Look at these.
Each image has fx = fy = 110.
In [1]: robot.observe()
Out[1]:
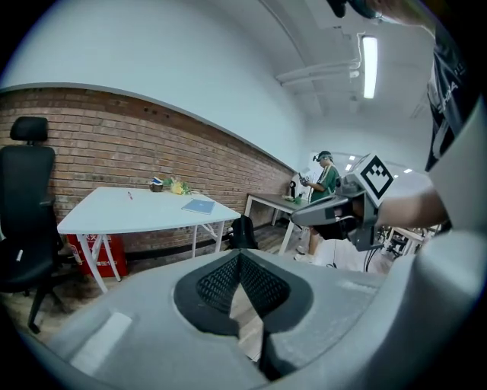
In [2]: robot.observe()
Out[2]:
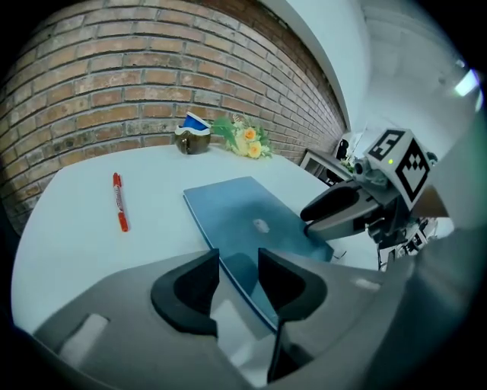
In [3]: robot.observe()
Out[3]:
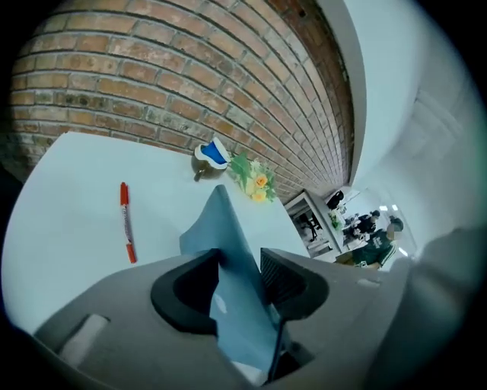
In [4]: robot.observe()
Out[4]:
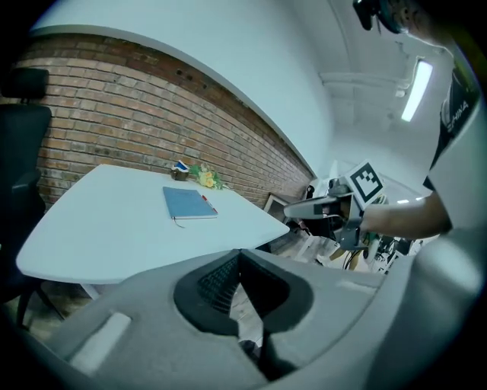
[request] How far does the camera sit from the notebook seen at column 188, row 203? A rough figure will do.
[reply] 38 centimetres
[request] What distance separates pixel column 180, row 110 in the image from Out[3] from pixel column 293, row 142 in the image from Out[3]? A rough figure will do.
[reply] 58 centimetres
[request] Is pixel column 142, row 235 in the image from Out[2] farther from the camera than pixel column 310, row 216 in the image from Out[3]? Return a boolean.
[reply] False
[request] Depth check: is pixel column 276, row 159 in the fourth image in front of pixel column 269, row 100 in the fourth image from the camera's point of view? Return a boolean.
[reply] False
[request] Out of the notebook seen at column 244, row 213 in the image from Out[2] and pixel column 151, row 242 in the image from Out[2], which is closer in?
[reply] Pixel column 151, row 242 in the image from Out[2]
